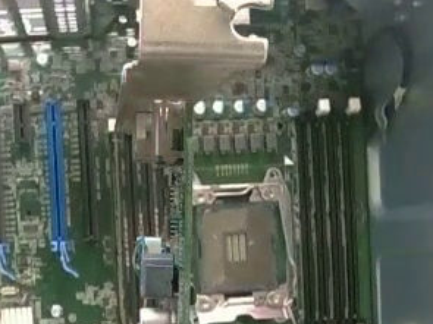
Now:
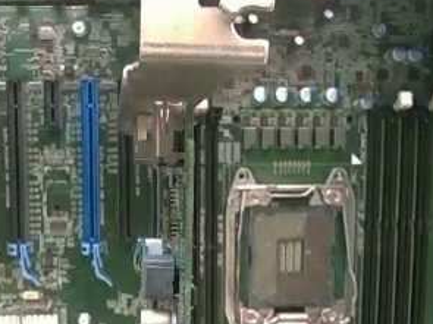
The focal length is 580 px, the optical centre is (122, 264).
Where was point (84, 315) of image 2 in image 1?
[56, 307]
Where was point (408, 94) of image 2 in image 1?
[326, 101]
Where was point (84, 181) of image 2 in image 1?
[51, 188]
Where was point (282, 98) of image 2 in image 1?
[219, 111]
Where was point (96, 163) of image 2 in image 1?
[61, 173]
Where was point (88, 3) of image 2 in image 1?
[49, 39]
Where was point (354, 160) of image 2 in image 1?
[286, 161]
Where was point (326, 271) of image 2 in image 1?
[269, 259]
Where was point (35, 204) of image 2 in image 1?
[10, 210]
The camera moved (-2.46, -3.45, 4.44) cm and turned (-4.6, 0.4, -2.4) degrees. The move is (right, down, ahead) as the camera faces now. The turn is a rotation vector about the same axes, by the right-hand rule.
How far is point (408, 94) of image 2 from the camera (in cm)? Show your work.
Same point in image 1: (326, 101)
Lens distortion: small
With the camera's turn undone = (326, 101) rotated by (4.6, -0.4, 2.4) degrees = (334, 59)
Disparity in x = 334 - 408 = -74 px
Pixels from centre = 334 - 122 = 212 px
Depth = (focal length * move right - pixels from centre * move ahead) / disparity = (580 * (-2.46) - 212 * 4.44) / (-74) = (-1426.8 - 941.28) / (-74) = -2368.08 / (-74) = 32.0 cm
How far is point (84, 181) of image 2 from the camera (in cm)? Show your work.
Same point in image 1: (51, 188)
Lens distortion: small
With the camera's turn undone = (51, 188) rotated by (4.6, -0.4, 2.4) degrees = (50, 137)
Disparity in y = 137 - 181 = -44 px
Pixels from centre = 137 - 264 = -127 px
Depth = (focal length * move down - pixels from centre * move ahead) / disparity = (580 * (-3.45) - (-127) * 4.44) / (-44) = (-2001 - (-563.88)) / (-44) = -1437.12 / (-44) = 32.7 cm
